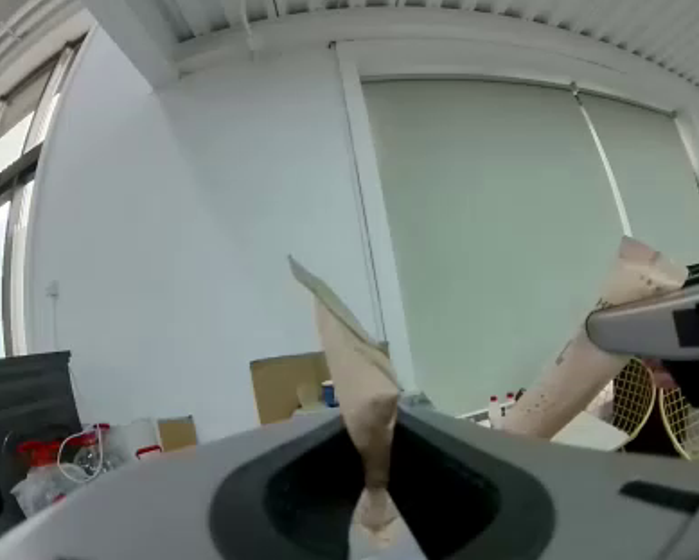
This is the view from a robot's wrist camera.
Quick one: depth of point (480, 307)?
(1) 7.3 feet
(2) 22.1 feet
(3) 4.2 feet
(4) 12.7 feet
(3)
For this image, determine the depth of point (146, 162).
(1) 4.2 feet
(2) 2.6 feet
(1)
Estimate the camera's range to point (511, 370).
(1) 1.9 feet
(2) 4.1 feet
(2)
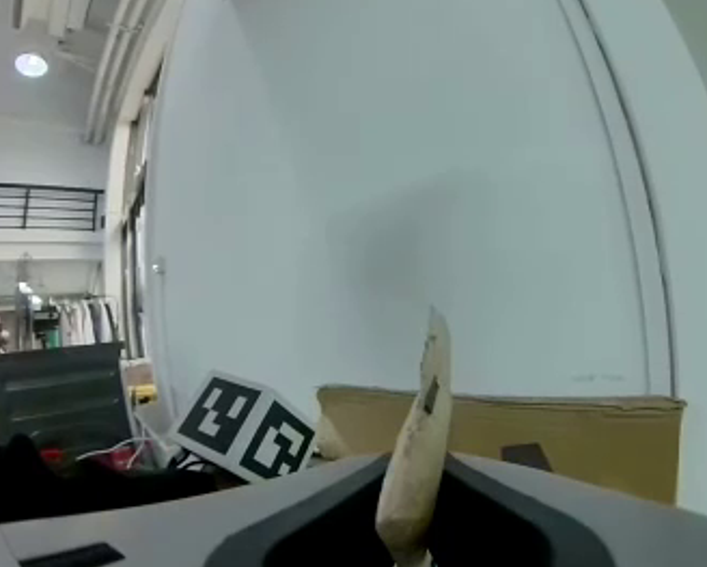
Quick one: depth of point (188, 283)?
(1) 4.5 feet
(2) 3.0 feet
(1)
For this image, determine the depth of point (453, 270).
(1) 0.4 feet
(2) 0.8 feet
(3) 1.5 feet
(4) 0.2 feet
(3)
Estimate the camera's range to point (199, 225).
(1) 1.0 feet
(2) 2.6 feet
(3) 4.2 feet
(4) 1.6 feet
(3)
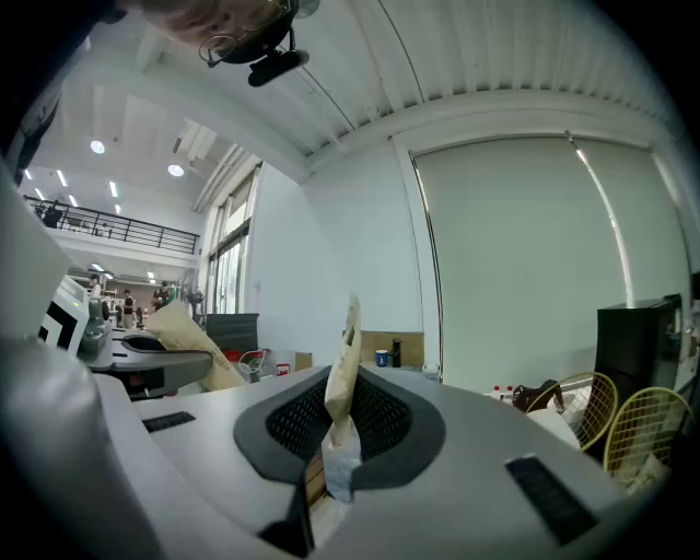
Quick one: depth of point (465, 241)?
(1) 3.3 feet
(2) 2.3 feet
(1)
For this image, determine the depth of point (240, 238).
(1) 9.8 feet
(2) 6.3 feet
(1)
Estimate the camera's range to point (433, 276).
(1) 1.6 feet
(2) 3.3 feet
(2)
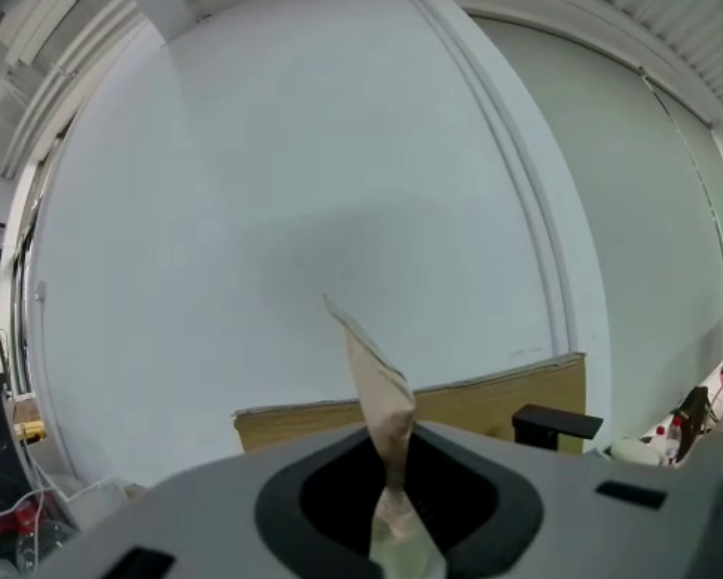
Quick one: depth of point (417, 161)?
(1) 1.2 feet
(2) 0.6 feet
(1)
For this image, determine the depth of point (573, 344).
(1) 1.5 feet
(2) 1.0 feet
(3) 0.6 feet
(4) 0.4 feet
(2)
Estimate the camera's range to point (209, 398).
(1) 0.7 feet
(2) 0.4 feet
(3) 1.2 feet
(3)
